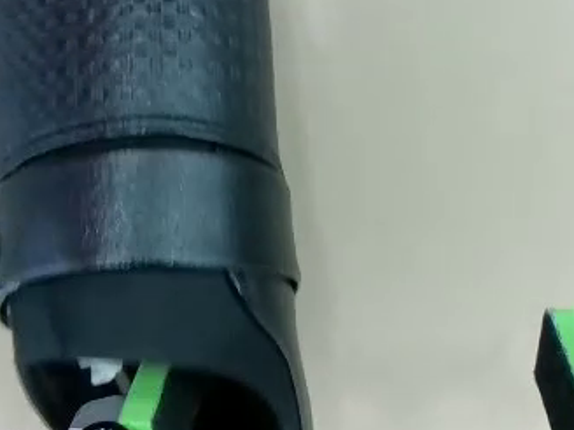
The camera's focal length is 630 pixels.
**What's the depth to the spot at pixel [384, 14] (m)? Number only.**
0.189

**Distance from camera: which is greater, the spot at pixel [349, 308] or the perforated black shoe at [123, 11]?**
spot at pixel [349, 308]

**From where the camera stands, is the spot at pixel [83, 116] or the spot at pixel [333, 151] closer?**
spot at pixel [83, 116]

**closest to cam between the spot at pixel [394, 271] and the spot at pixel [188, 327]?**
spot at pixel [188, 327]

